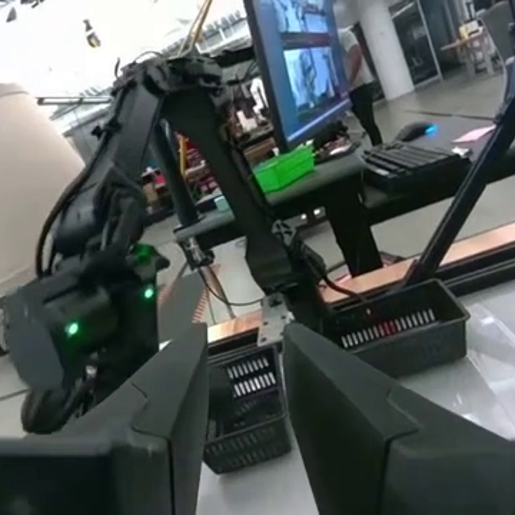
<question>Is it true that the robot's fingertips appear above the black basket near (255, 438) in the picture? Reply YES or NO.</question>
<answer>YES.</answer>
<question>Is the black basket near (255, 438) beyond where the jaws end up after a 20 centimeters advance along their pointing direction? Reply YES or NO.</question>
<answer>YES.</answer>
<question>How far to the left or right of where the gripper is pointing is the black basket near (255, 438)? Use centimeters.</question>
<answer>Right 4.0 centimeters.</answer>
